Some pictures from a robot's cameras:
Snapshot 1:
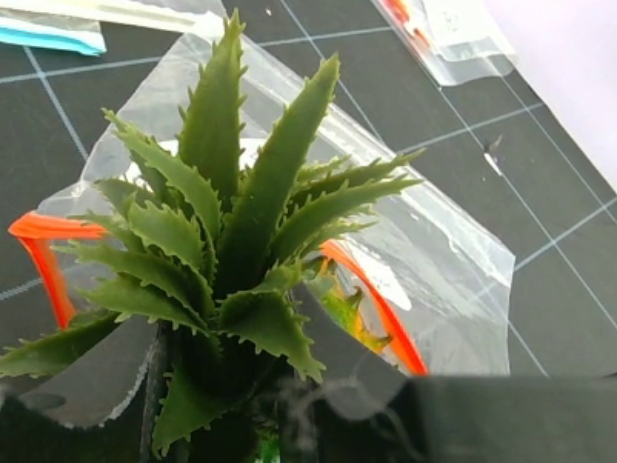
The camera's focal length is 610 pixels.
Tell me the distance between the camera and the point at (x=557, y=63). 617 millimetres.
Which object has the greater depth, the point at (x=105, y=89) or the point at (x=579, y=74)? The point at (x=579, y=74).
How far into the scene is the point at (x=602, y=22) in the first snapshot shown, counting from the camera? 582 millimetres.
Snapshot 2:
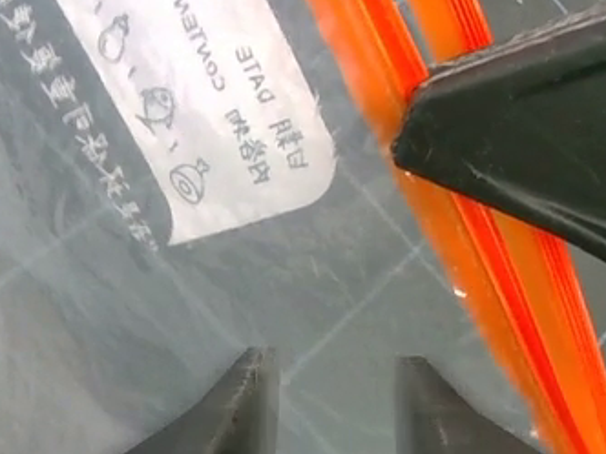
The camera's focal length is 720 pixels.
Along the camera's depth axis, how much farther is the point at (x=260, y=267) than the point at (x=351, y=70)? 225 millimetres.
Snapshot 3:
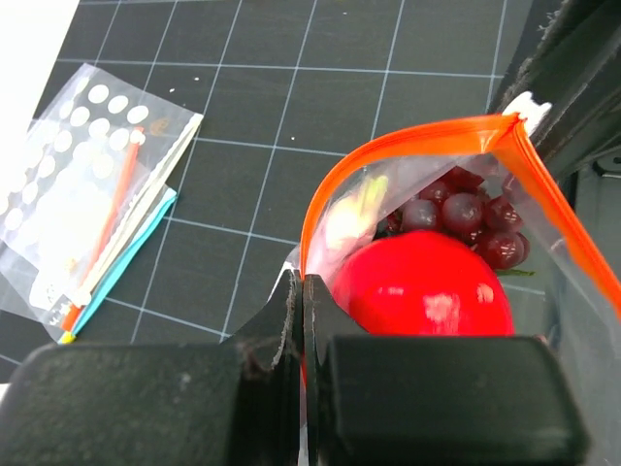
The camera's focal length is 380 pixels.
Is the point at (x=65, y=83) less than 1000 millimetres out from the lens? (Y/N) Y.
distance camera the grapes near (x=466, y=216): 151 millimetres.
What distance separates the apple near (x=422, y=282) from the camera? 133 millimetres.
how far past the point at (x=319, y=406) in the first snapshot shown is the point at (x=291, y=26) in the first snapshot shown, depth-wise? 363 millimetres.
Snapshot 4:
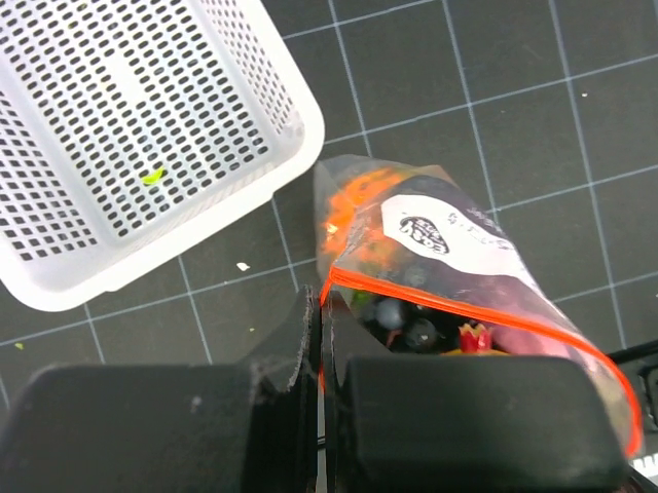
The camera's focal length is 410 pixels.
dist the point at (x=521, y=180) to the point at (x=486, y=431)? 425 millimetres.
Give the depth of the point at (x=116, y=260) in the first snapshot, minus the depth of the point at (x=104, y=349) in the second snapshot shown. -197 millimetres.
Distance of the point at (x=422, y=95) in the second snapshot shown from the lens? 103 millimetres.
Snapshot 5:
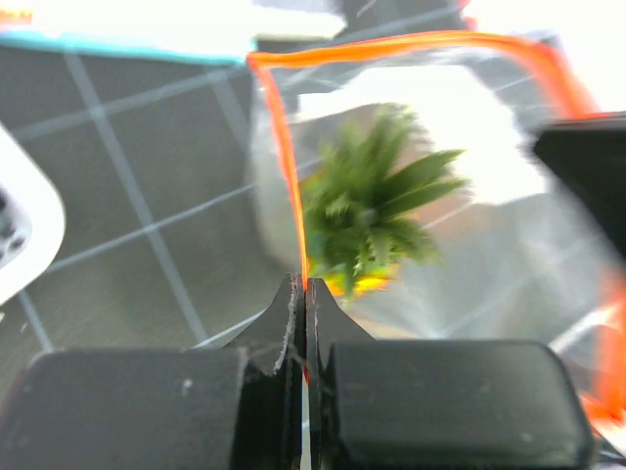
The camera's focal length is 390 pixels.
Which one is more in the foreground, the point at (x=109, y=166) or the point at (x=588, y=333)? The point at (x=109, y=166).
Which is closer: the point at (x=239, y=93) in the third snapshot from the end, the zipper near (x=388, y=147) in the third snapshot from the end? The zipper near (x=388, y=147) in the third snapshot from the end.
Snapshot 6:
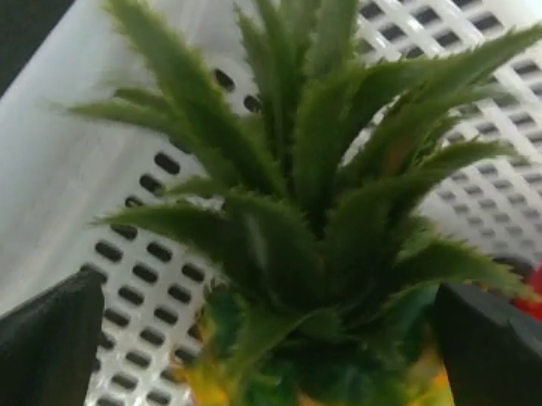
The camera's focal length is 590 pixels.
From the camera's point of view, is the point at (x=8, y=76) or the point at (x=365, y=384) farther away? The point at (x=8, y=76).
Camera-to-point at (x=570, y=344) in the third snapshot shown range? 309 millimetres.
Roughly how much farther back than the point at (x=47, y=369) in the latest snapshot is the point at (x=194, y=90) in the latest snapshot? 23 millimetres.
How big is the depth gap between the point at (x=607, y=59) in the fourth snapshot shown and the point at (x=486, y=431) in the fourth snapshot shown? 370 millimetres.
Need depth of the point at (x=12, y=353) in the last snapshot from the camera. 84 millimetres.
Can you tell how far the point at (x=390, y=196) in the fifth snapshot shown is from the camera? 188 millimetres.
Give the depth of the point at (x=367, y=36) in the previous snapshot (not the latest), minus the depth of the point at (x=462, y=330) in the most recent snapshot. 307 millimetres.
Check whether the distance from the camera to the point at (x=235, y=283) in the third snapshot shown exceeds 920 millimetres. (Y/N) N.
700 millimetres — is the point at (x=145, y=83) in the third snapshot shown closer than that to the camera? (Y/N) Y.
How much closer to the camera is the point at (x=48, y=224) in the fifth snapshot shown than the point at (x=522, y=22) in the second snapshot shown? 231 millimetres.
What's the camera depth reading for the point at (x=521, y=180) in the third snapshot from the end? 406 millimetres.
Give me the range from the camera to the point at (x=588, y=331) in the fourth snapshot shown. 419 millimetres.
